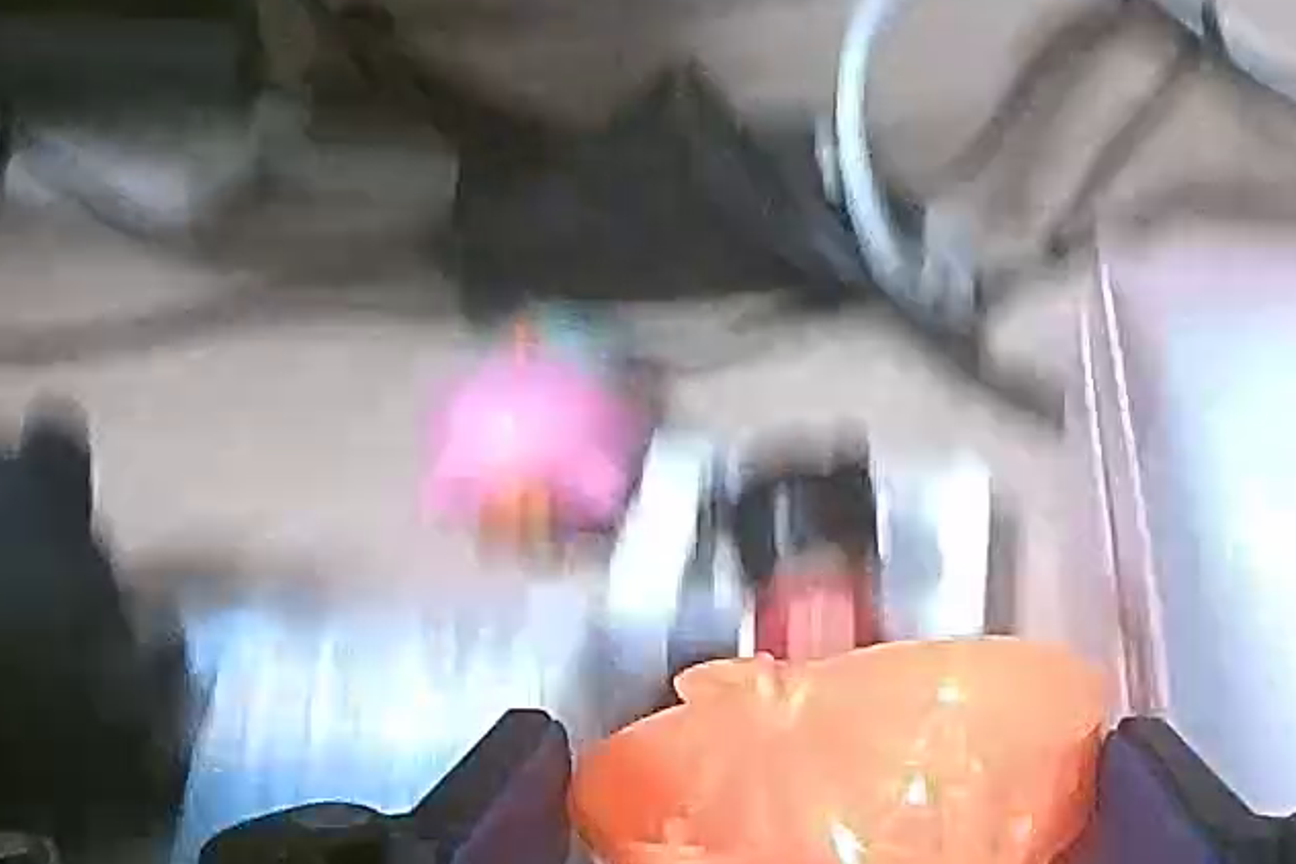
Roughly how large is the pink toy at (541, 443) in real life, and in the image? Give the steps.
Real size: about 4.5 cm
Edges: (446, 404), (633, 481)
Size in pixels = sqrt((633 - 446)^2 + (481 - 404)^2) = 202 px
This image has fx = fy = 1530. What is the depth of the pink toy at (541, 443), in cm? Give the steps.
Depth = focal length * real size / size in pixels = 1530 * 4.5 / 202 = 34.1 cm
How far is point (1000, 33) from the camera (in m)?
0.41
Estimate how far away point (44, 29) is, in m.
0.32
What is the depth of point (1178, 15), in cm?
35.8
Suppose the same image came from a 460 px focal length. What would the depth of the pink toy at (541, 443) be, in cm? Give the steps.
Depth = focal length * real size / size in pixels = 460 * 4.5 / 202 = 10.2 cm
